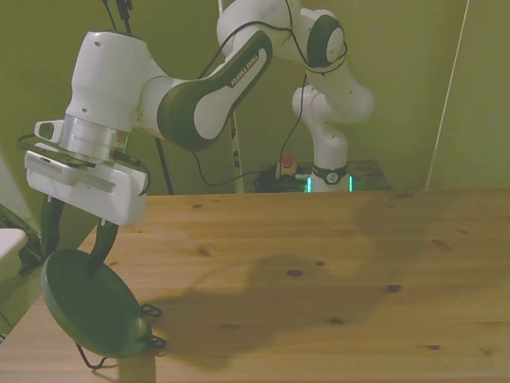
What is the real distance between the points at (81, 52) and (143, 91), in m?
0.089
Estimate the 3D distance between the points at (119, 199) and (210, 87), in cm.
20.2
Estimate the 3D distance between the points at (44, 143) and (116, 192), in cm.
14.0
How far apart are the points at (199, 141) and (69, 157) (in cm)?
18.1
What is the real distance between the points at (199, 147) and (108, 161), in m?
0.128
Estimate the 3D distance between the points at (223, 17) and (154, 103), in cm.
22.4
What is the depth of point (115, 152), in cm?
50.4
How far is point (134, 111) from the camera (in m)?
0.530
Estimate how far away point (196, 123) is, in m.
0.496
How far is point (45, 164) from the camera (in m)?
0.531
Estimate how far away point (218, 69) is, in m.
0.538
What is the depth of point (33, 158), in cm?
53.5
